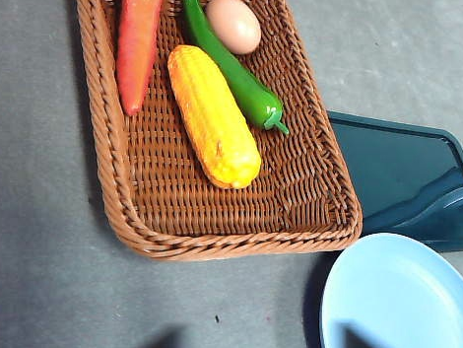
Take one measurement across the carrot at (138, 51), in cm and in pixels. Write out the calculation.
Physical size ≈ 3.0 cm
Edges: (118, 48), (156, 54)
Size in the image = √((156 − 118)² + (54 − 48)²) = 38 px
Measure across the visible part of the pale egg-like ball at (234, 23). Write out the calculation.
Physical size ≈ 4.0 cm
Edges: (218, 35), (252, 11)
Size in the image = √((252 − 218)² + (35 − 11)²) = 42 px
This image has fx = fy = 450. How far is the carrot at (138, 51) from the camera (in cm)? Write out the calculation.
Depth = focal length × physical size / size in the image = 450 × 3.0 / 38 = 35.5 cm
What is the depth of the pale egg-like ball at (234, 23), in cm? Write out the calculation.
Depth = focal length × physical size / size in the image = 450 × 4.0 / 42 = 42.9 cm
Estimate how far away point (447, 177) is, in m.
0.548
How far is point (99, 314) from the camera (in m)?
0.294
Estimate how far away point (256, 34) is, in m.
0.422
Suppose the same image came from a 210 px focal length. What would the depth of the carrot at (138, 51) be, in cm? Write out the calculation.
Depth = focal length × physical size / size in the image = 210 × 3.0 / 38 = 16.6 cm
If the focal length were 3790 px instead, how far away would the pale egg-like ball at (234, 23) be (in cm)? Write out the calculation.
Depth = focal length × physical size / size in the image = 3790 × 4.0 / 42 = 361.0 cm
